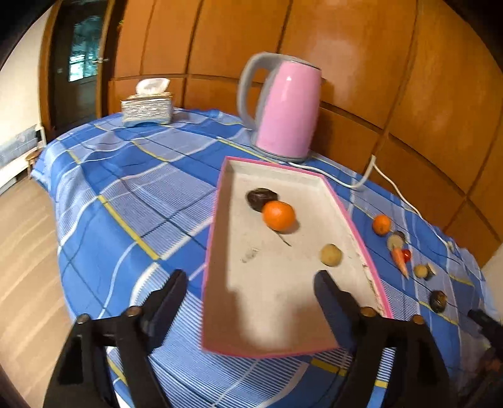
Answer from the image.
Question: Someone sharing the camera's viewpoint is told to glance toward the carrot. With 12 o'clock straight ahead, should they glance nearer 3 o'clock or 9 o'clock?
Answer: 3 o'clock

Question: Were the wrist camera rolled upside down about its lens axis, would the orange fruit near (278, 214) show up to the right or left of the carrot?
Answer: Right

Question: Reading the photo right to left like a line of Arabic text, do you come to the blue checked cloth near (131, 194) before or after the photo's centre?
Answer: After

